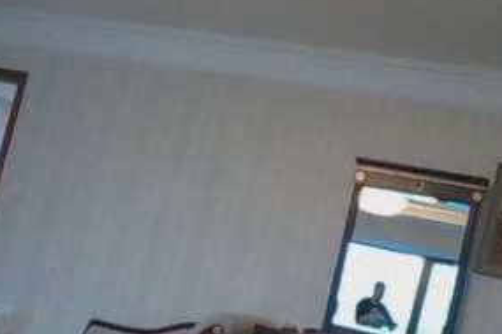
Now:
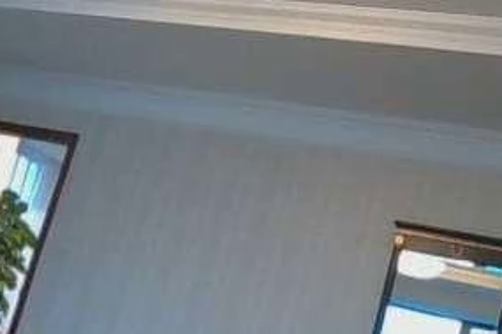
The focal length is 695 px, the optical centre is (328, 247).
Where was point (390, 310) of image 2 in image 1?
[352, 247]
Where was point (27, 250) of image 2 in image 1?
out of view
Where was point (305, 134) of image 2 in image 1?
[263, 70]
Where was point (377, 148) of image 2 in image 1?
[337, 84]
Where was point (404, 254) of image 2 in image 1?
[365, 190]
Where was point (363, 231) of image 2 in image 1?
[324, 168]
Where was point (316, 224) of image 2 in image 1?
[276, 162]
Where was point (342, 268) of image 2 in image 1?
[304, 206]
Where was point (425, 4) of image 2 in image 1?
out of view
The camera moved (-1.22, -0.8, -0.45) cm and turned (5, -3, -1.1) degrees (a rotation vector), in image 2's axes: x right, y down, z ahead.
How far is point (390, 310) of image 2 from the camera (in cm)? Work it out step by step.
In image 1: (352, 247)
Lens distortion: small
Corrected for the turn = (352, 247) rotated by (-5, 3, 1.1) degrees = (388, 309)
Disparity in x = 388 - 390 = -2 px, too small to triangulate
Depth ≈ 380.1 cm
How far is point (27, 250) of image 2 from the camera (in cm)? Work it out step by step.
In image 1: out of view, so can't triangulate
Depth ≈ 482.3 cm
